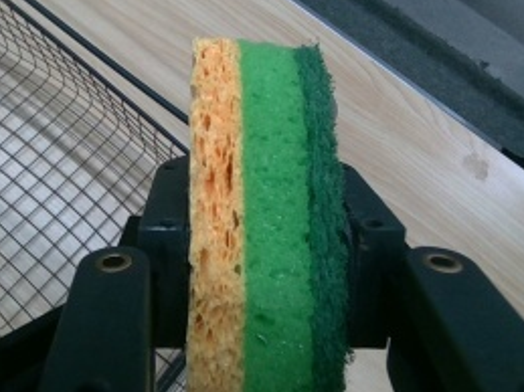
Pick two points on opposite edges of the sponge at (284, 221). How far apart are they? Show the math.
True size: about 2.5 cm
Endpoints: (191, 221), (342, 221)
Apparent size = 342 - 191 = 151 px
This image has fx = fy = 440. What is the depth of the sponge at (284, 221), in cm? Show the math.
Depth = focal length * true size / apparent size = 440 * 2.5 / 151 = 7.3 cm
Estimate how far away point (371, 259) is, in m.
0.074
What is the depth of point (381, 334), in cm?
7.7
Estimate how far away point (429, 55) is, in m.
1.259
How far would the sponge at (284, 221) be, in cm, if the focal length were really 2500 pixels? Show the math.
Depth = focal length * true size / apparent size = 2500 * 2.5 / 151 = 41.4 cm
